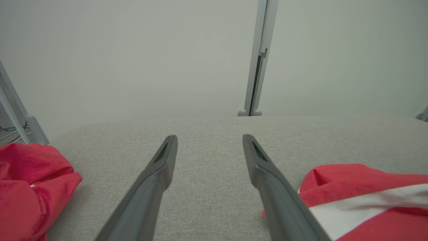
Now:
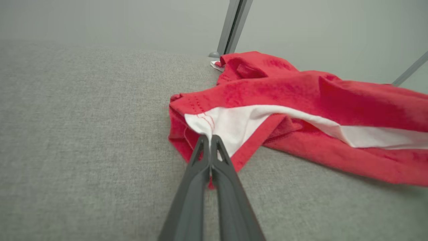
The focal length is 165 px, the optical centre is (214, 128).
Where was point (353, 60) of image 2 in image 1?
[371, 93]
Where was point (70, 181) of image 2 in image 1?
[183, 178]
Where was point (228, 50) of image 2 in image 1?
[253, 106]
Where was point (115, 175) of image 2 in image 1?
[200, 176]
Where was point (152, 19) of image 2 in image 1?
[197, 96]
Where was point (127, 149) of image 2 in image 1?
[203, 166]
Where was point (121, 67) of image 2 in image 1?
[190, 130]
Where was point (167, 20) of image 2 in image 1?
[207, 95]
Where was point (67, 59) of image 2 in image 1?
[164, 130]
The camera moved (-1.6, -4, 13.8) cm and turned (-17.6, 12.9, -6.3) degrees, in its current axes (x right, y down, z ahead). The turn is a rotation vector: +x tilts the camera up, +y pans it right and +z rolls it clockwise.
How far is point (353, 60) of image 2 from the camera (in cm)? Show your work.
Same point in image 1: (371, 93)
Lens distortion: too large to triangulate
Depth ≈ 71.8 cm
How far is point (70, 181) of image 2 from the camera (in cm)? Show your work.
Same point in image 1: (183, 178)
Lens distortion: too large to triangulate
Depth ≈ 9.7 cm
